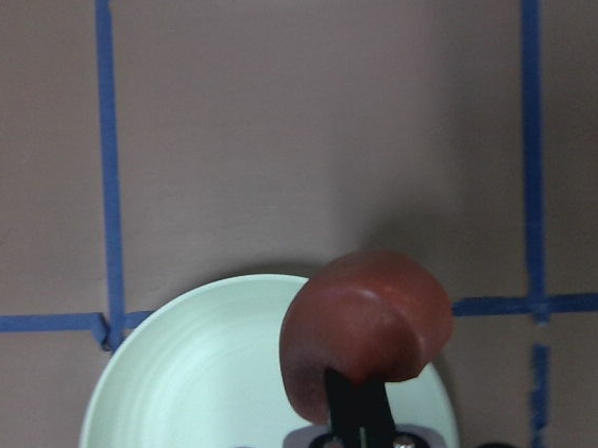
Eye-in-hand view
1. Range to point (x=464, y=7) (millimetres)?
271 millimetres
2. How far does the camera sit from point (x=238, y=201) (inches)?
11.3 inches
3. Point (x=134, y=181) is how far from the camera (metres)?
0.294 metres
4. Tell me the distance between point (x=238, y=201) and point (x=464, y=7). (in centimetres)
16.6 centimetres
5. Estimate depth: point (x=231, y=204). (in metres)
0.287 metres
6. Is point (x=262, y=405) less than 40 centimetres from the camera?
yes
